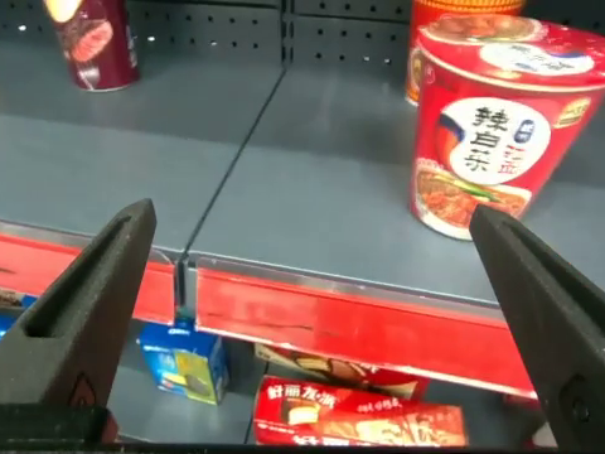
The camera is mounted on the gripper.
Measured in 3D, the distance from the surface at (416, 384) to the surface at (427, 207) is 362 millimeters.
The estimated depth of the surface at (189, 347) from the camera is 508 millimeters.
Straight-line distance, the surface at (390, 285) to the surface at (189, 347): 350 millimeters.
